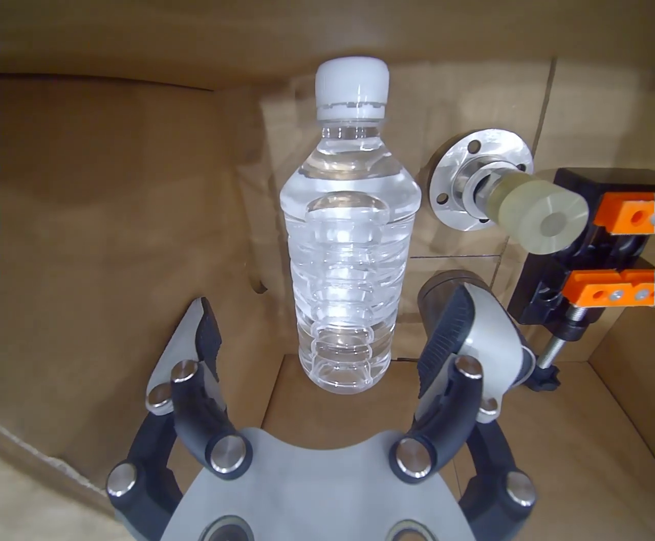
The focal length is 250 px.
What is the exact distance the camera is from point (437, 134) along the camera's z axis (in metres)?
0.143

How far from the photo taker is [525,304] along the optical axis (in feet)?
0.568

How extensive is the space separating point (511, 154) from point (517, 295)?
10.4 cm

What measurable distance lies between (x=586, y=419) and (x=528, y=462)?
0.065m

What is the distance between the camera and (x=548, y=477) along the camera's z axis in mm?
152

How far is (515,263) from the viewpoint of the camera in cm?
18.0

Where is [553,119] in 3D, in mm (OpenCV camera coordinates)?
(135, -91, 132)

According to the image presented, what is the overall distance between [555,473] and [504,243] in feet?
0.512

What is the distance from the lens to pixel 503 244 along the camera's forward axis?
0.174m

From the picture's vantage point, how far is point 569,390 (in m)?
0.196

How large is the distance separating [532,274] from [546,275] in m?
0.011

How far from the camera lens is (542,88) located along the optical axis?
125 millimetres

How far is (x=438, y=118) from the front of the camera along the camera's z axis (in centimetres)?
13.8

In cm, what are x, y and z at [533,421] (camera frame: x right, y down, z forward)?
(16.0, 11.0, 18.1)

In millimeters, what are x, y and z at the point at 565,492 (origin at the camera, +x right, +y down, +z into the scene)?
(155, 137, 143)

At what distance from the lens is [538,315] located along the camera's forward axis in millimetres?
175

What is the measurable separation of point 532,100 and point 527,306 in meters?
0.131
